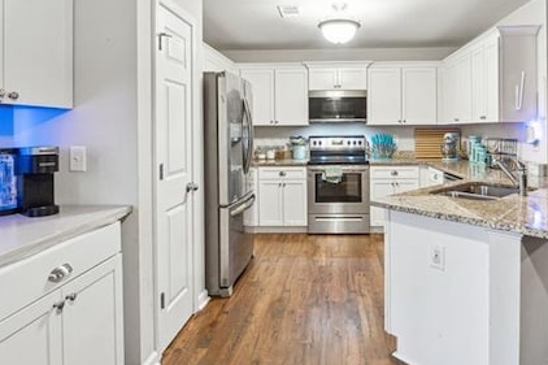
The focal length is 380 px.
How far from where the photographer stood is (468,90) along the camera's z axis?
13.0 ft

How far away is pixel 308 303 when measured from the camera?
2978mm

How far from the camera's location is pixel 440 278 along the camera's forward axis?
6.15ft

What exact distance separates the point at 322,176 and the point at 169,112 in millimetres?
2713

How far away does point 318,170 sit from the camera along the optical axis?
15.7ft

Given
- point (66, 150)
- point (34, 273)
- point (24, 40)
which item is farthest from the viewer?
point (66, 150)

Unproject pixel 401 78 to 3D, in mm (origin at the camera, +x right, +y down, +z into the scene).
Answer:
(1725, -1394, 4827)

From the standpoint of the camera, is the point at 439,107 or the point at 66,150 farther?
the point at 439,107

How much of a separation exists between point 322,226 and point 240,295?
1.91m

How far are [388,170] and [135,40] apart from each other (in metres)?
3.47

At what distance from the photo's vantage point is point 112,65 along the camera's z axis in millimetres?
2084

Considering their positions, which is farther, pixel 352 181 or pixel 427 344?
pixel 352 181

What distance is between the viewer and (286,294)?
125 inches

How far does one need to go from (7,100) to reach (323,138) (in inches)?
159

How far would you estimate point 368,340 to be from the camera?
2.40m

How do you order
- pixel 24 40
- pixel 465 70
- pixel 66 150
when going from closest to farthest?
pixel 24 40
pixel 66 150
pixel 465 70

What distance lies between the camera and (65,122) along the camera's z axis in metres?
2.16

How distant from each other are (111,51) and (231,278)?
6.33 feet

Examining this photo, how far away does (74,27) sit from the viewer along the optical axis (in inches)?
82.8

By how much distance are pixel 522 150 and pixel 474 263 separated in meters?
2.47

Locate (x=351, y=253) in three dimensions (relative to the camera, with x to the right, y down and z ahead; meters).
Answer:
(0.85, 0.76, 4.10)

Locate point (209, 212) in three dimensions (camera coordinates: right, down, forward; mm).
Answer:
(-484, 223, 3136)

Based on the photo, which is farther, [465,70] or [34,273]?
[465,70]
